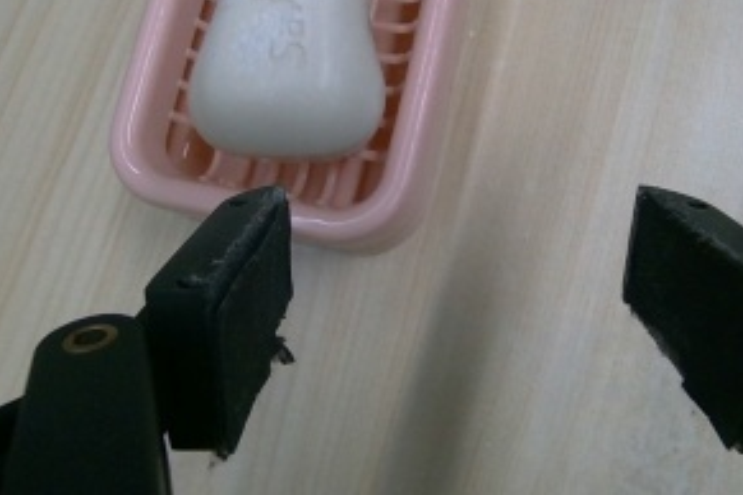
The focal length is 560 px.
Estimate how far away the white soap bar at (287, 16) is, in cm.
13.9
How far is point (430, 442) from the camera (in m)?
0.16
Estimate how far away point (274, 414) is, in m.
0.16
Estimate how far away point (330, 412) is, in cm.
16.2
